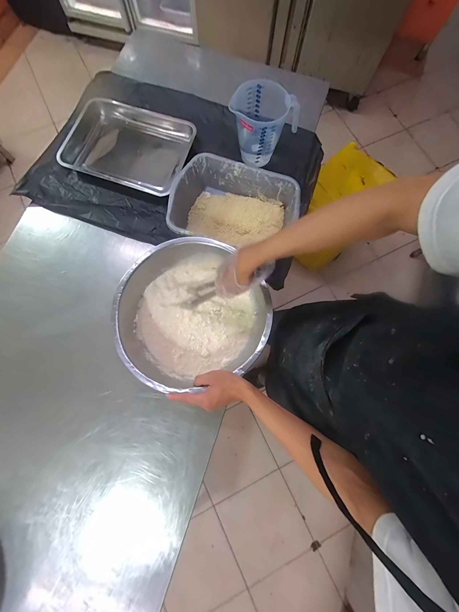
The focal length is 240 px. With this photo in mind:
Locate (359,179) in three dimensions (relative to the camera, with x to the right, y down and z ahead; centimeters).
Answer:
(61.3, -59.7, 114.7)

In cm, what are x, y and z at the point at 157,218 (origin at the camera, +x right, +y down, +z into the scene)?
(-22.7, -27.4, 76.2)

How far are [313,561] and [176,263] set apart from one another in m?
1.710

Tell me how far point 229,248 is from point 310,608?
184.4cm

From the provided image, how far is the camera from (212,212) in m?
0.771

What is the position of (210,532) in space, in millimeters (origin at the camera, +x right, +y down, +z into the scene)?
(-102, 1204, 1287)

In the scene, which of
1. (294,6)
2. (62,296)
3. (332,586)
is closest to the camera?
(62,296)

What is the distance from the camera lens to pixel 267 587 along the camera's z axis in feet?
4.188

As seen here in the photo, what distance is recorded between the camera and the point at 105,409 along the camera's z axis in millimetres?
671

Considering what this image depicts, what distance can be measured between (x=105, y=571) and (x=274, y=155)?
1.256 metres

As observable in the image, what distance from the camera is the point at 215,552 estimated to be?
1.263m

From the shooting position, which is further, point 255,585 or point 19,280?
point 255,585

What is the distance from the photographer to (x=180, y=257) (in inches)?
27.36

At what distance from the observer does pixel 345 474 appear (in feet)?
1.233

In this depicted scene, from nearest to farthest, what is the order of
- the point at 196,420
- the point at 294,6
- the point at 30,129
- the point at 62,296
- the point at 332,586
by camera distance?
the point at 196,420 → the point at 62,296 → the point at 332,586 → the point at 294,6 → the point at 30,129

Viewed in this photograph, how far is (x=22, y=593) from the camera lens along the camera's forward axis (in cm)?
54.6

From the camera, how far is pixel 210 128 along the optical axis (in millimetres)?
869

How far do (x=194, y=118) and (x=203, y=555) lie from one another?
2.006 meters

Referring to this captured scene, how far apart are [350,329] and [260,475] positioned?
54.03 inches

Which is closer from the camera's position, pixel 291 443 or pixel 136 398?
pixel 291 443

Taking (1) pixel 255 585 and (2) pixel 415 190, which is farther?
(1) pixel 255 585

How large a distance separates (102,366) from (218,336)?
337mm

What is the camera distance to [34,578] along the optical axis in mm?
555
